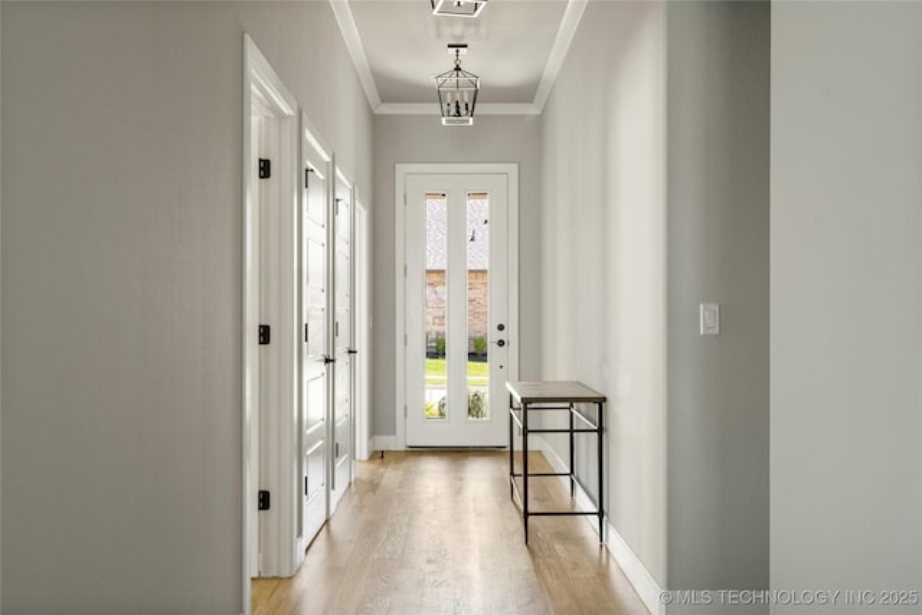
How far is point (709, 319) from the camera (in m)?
2.666
